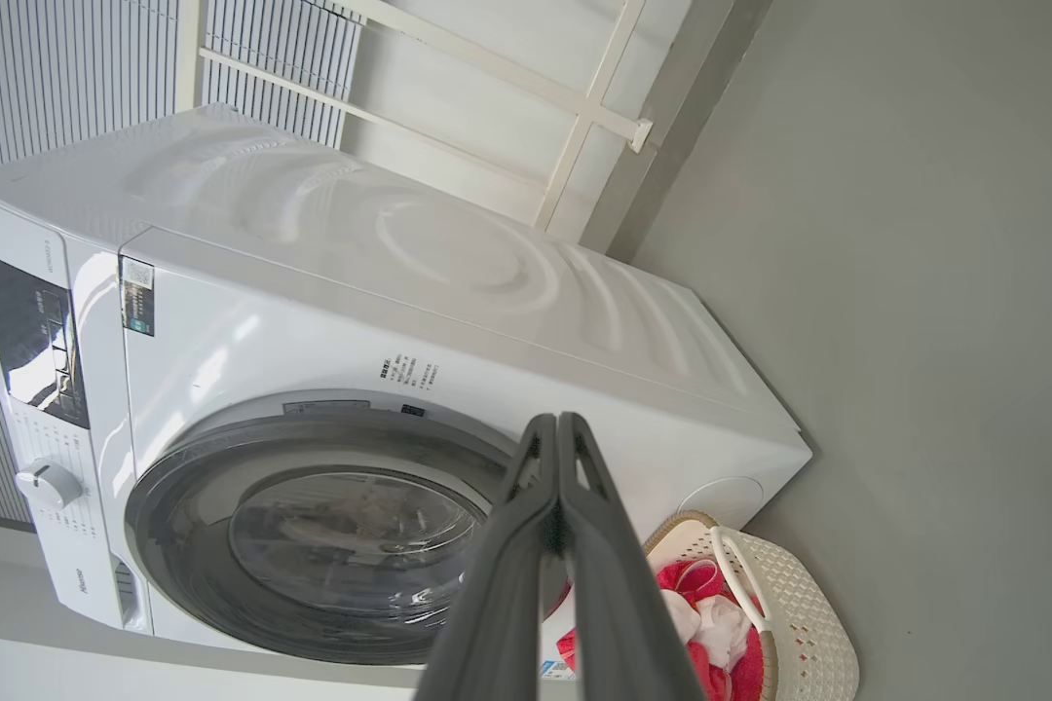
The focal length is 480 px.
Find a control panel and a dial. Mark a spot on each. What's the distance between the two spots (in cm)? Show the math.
Control panel: pixel (32, 342), depth ~ 40.1 cm
Dial: pixel (47, 484), depth ~ 47.0 cm
Difference in the image plane ~ 15.2 cm
Depth difference = 47.0 - 40.1 = 6.9 cm
Total distance = sqrt(difference in the image plane**2 + depth difference**2) = sqrt(15.2**2 + 6.9**2) = 16.7 cm
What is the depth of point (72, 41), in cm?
106.6
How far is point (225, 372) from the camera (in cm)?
43.1
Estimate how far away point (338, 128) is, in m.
1.260
